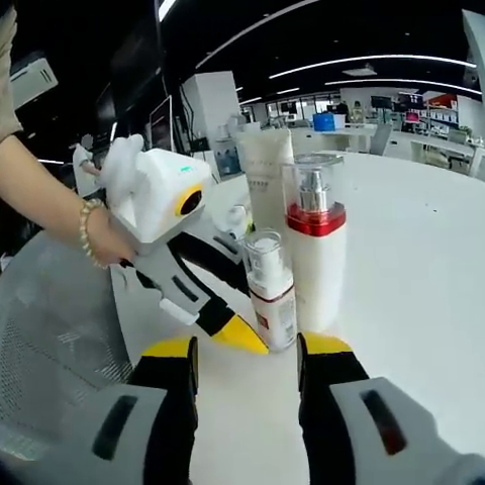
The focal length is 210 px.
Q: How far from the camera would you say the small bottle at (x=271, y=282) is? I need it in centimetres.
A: 14.1
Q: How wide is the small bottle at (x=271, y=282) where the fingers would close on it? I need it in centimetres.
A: 3.2
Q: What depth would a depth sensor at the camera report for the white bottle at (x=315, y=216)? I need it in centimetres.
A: 13.5
